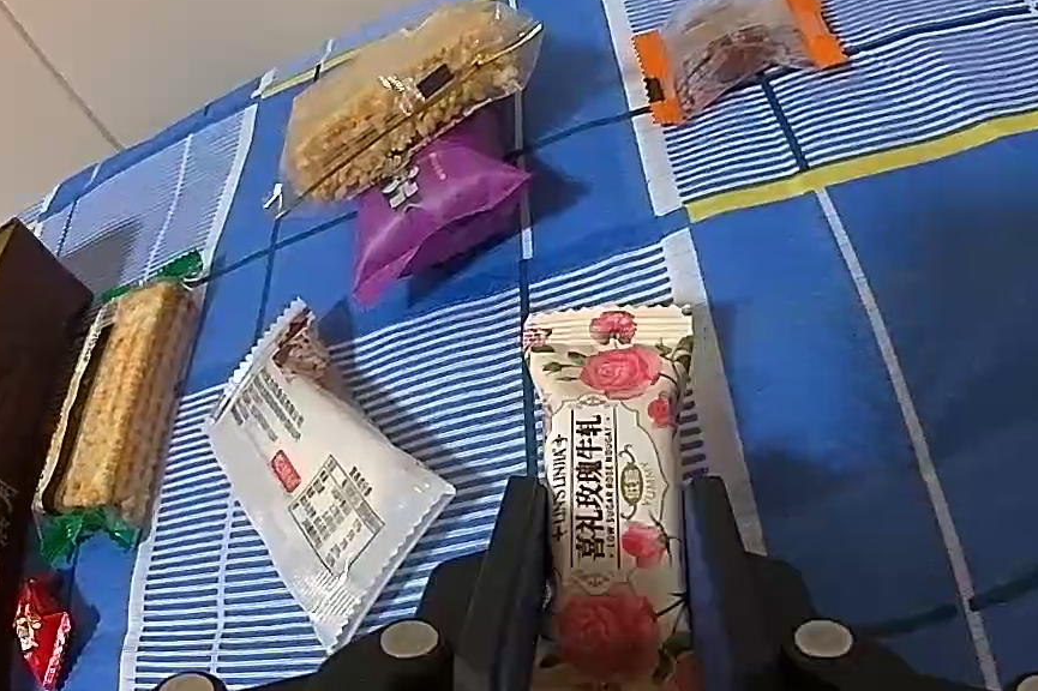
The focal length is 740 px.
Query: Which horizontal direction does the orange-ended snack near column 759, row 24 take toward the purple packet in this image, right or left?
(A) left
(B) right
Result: (A) left
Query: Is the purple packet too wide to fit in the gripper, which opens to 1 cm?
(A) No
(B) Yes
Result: (B) Yes
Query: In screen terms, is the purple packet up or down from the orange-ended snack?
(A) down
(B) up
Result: (A) down
